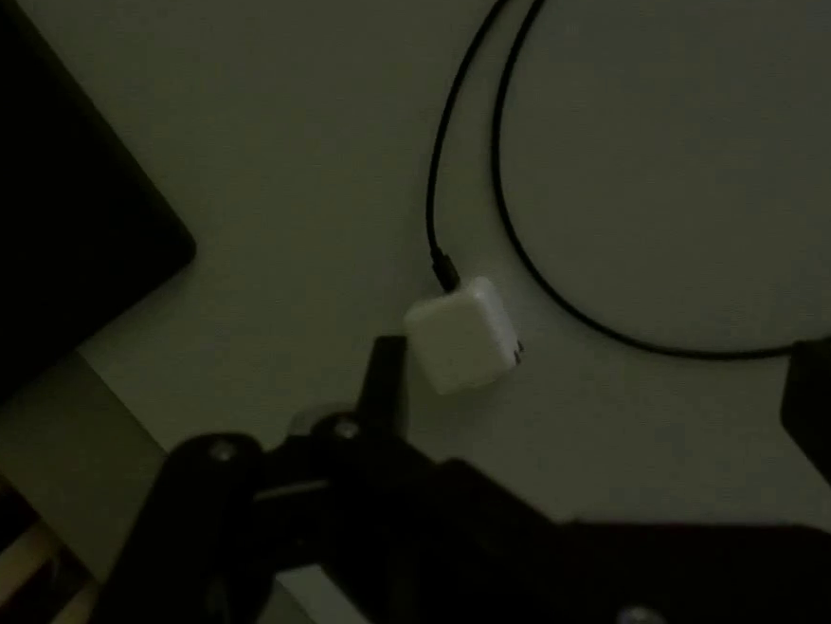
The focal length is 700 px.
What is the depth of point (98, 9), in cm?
34.0
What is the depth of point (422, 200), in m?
0.338
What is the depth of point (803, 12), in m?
0.281
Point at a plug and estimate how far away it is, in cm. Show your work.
Location: (459, 339)
Edges: (443, 296), (484, 385)
Size in pixels = √((484 - 443)² + (385 - 296)²) = 98 px
Actual size ≈ 4.5 cm
Depth = focal length × actual size / size in pixels = 700 × 4.5 / 98 = 32.1 cm
